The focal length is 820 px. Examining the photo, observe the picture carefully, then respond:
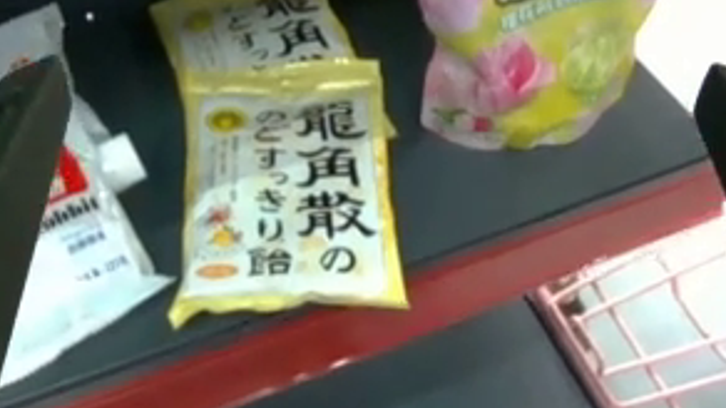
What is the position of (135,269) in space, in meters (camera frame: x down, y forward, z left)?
(0.037, 0.461, 0.129)

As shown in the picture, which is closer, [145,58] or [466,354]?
[145,58]

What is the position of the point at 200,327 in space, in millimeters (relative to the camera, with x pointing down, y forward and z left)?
(68, 459, 91)

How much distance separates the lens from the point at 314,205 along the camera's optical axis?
487mm

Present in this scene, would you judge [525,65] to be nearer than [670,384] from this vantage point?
Yes

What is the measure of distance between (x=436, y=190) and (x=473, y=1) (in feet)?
0.415

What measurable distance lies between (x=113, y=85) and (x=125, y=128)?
1.73 inches

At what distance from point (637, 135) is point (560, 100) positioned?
75 millimetres

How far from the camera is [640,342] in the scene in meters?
1.017

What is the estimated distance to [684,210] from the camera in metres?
0.563

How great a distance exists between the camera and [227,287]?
45.0 centimetres

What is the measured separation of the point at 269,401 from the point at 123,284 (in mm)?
434

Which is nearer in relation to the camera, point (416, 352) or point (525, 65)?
point (525, 65)

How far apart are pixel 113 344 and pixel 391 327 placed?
16.1 cm

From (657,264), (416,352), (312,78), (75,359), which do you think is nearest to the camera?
(75,359)

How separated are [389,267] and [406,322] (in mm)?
48

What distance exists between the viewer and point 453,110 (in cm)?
53.6

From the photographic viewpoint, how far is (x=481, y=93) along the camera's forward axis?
0.514m

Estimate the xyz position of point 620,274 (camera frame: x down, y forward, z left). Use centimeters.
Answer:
(9.0, 107.9, -33.0)

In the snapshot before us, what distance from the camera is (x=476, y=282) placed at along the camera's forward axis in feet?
1.698

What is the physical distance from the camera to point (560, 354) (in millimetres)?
911

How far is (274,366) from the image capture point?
47.7cm

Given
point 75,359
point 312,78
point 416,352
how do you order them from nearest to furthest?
point 75,359 < point 312,78 < point 416,352
